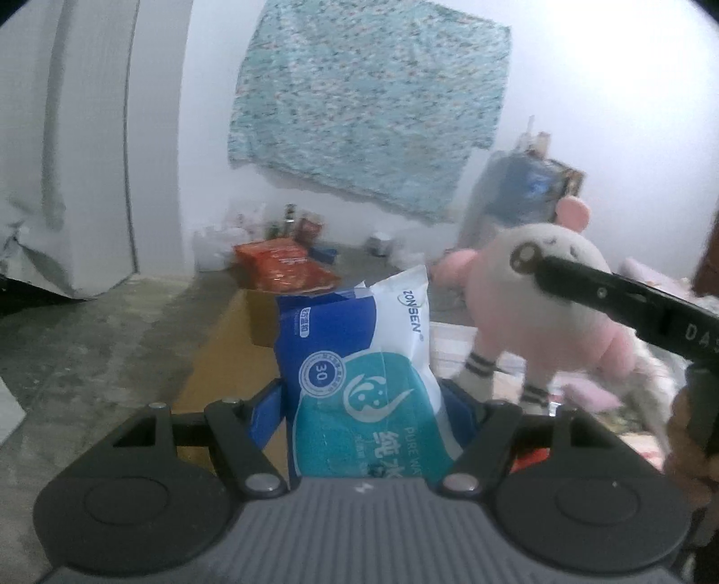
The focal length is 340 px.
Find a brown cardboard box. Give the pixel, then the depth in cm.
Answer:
(234, 342), 48.8 cm

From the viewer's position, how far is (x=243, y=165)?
1649mm

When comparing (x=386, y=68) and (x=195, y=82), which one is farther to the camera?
(x=386, y=68)

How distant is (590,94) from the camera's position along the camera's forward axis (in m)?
1.282

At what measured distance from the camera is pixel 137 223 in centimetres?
123.3

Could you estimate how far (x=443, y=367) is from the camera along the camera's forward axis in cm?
58.8

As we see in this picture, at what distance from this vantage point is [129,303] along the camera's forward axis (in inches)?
46.97

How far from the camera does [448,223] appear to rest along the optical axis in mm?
1839

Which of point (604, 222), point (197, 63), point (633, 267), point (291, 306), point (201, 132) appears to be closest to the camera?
point (291, 306)

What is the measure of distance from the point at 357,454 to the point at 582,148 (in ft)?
6.830

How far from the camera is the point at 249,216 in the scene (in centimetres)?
157.7

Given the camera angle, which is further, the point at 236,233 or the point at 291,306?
the point at 236,233

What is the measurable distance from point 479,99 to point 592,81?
2.492ft

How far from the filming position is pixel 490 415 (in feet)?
0.306

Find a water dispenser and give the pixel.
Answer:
[521,198]

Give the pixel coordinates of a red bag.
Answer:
(283, 265)

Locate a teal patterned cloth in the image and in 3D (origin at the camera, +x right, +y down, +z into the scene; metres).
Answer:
[369,99], at (0.035, -1.054, 1.463)

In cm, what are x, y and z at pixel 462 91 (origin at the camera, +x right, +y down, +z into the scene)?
(51.7, -111.9, 141.6)

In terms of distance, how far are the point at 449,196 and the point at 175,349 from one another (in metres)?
1.537

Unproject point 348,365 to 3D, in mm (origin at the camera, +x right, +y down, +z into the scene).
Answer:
(-5, 21, 123)

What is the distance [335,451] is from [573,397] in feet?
1.934
